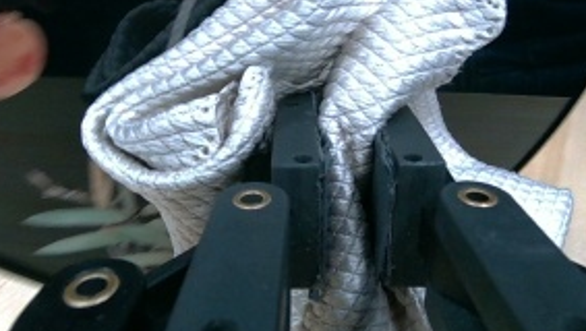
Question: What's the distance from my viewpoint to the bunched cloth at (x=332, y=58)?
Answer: I'd say 9.9 centimeters.

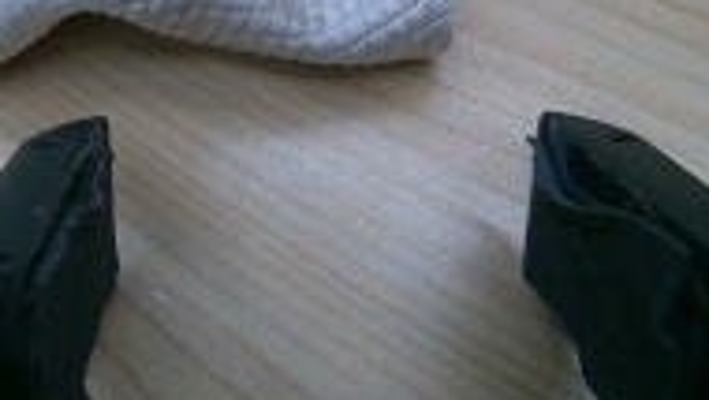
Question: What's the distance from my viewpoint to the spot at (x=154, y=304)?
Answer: I'd say 10.4 centimeters.

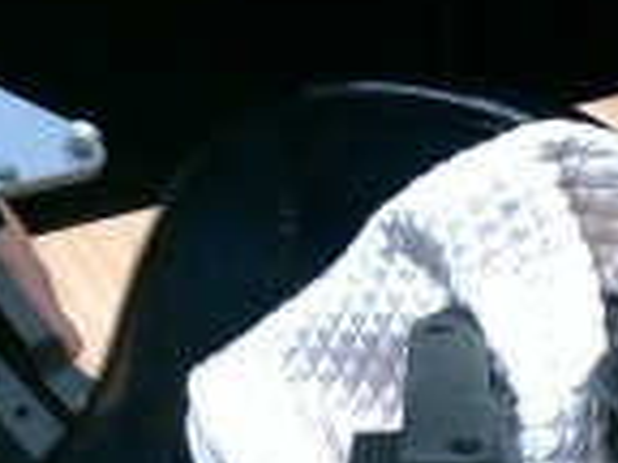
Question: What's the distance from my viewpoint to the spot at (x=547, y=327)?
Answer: I'd say 9.4 centimeters.

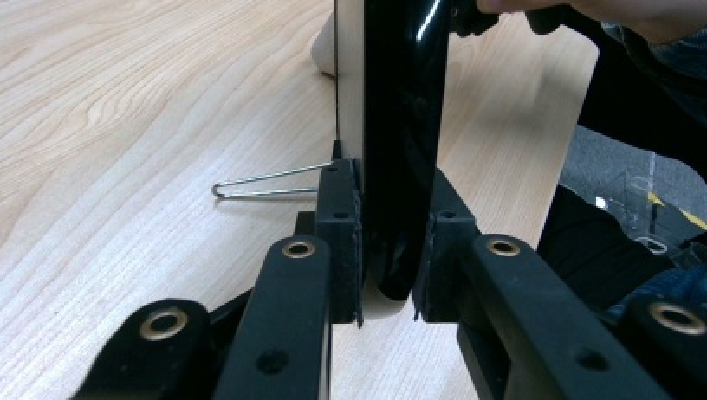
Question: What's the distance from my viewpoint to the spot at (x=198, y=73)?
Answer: I'd say 26.8 centimeters.

